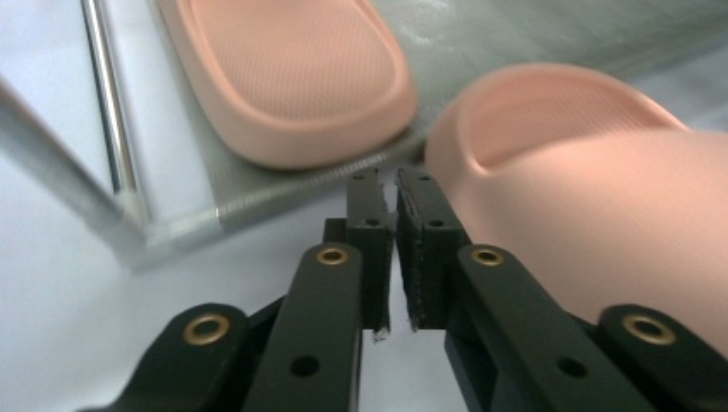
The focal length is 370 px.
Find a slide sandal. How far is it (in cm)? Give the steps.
Pixel: (296, 69)
Opposite edges: (193, 84), (412, 84)
Size in the image = 412 - 193 = 219 px
True size ≈ 9.0 cm
Distance from the camera = focal length × true size / size in the image = 370 × 9.0 / 219 = 15.2 cm
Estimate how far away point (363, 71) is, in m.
0.14
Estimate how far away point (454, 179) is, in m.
0.12
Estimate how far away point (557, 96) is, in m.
0.14
